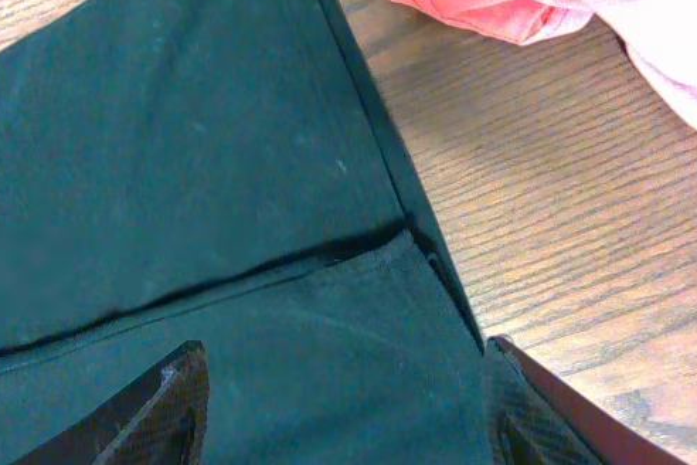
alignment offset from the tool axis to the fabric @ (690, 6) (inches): 5.3 right, 2.7 up
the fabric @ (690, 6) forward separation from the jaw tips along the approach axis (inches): 4.8
